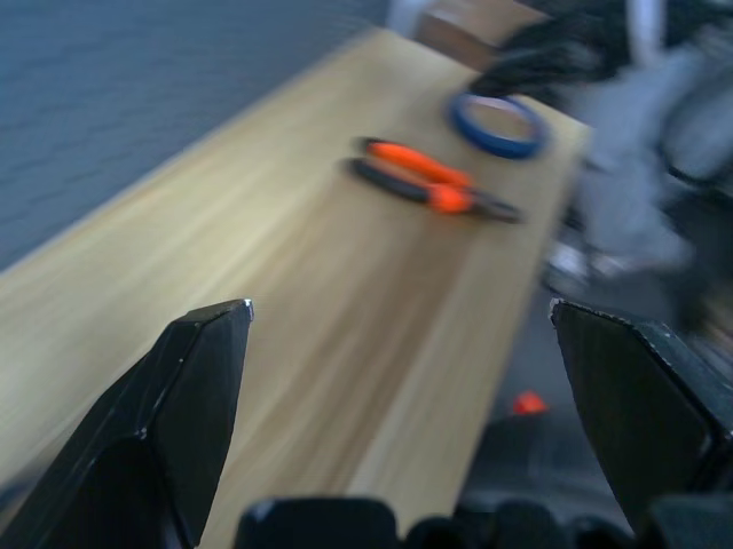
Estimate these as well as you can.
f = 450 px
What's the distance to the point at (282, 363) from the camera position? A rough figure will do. 27 centimeters
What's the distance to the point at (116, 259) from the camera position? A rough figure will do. 29 centimeters
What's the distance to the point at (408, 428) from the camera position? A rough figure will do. 26 centimeters
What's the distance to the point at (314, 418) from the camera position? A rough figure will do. 25 centimeters
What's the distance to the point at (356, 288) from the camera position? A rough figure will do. 31 centimeters
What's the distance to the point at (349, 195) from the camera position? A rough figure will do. 37 centimeters
